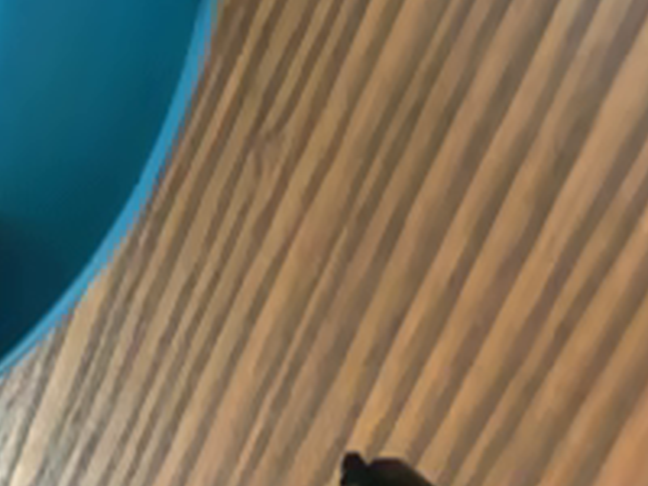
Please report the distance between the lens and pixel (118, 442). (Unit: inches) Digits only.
8.4

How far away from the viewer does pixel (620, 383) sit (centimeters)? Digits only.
22.0

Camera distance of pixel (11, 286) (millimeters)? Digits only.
164

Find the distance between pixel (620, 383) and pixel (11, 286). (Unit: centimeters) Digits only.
12.1

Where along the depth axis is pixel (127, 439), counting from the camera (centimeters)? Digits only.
21.3

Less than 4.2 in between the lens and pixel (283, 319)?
no

